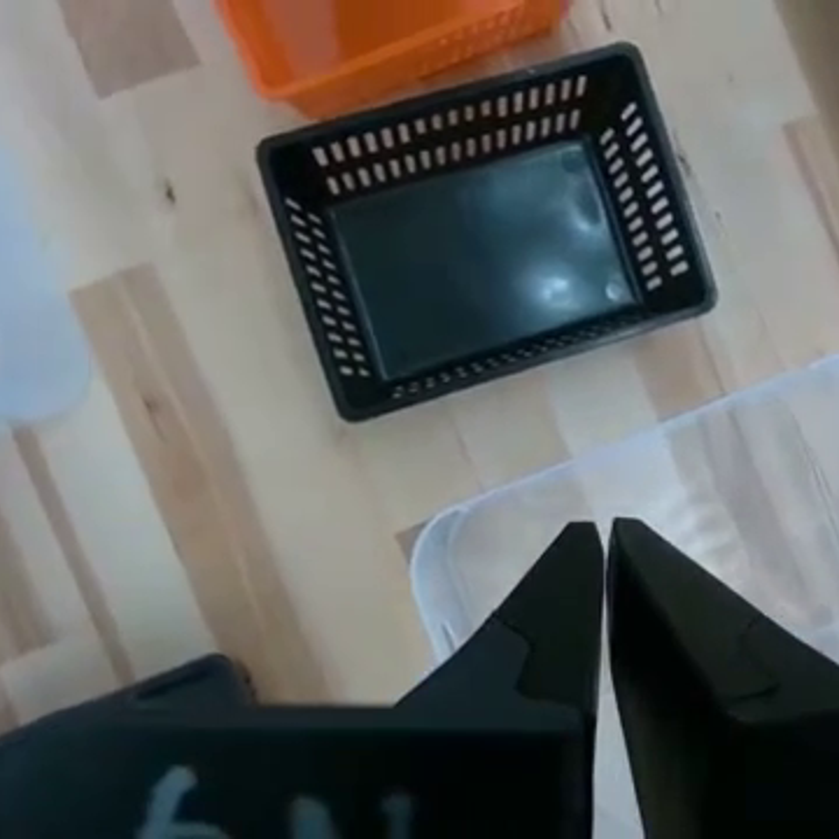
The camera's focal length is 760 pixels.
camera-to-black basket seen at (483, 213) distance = 34.8 centimetres
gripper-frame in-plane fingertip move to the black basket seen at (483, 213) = Left: 3.3 centimetres, up: 2.3 centimetres
